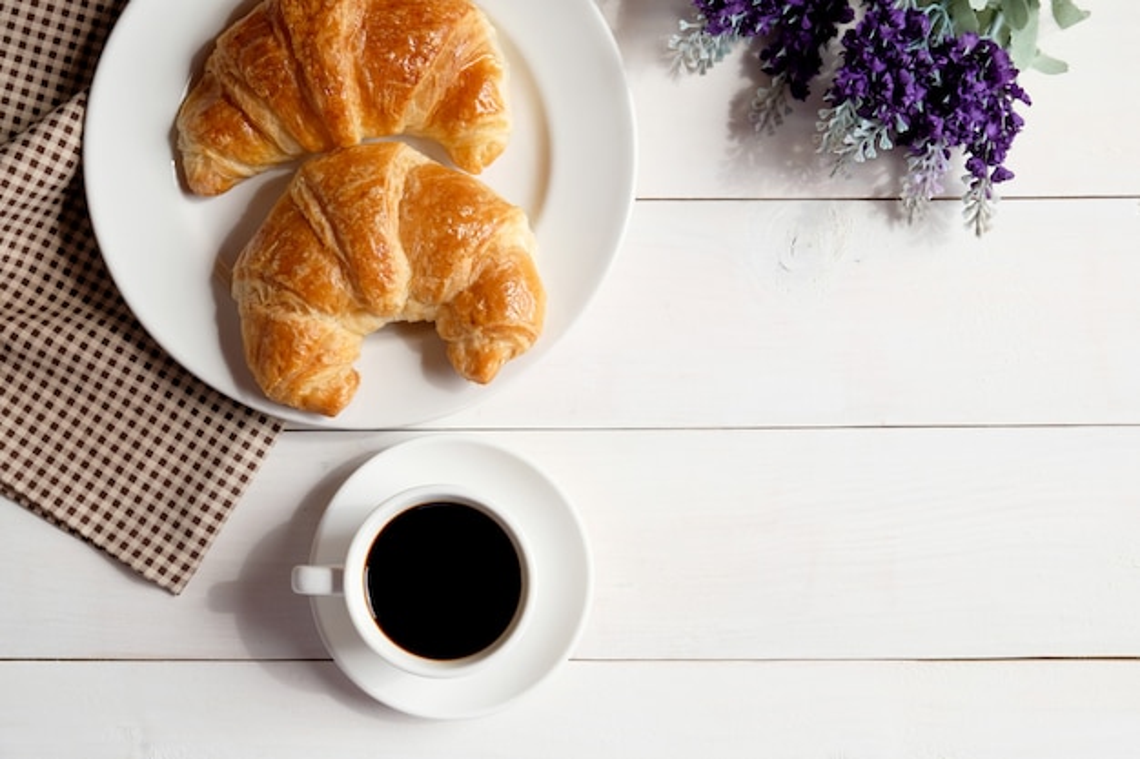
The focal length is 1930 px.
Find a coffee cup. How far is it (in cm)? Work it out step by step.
Location: (432, 581)
Edges: (294, 574), (532, 586)
Apparent span = sqrt((532 - 294)**2 + (586 - 574)**2) = 238 px
Real span ~ 11.3 cm
Depth = focal length * real span / apparent span = 1930 * 11.3 / 238 = 91.6 cm
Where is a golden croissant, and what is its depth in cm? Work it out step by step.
Location: (381, 273)
Edges: (239, 303), (534, 241)
Apparent span = sqrt((534 - 239)**2 + (303 - 241)**2) = 301 px
Real span ~ 14.0 cm
Depth = focal length * real span / apparent span = 1930 * 14.0 / 301 = 89.8 cm
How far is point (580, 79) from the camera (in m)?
0.93
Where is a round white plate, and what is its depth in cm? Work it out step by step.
Location: (549, 574)
Edges: (450, 435), (476, 716)
Apparent span = sqrt((476 - 450)**2 + (716 - 435)**2) = 282 px
Real span ~ 13.6 cm
Depth = focal length * real span / apparent span = 1930 * 13.6 / 282 = 93.1 cm
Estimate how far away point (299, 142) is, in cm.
91.4
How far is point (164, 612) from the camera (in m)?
0.96
